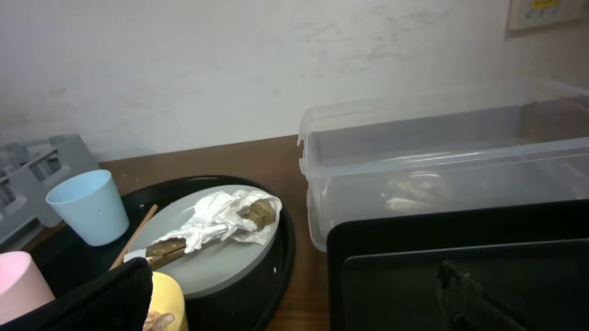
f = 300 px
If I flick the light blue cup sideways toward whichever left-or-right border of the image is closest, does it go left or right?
left

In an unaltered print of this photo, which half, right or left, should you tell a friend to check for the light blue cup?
left

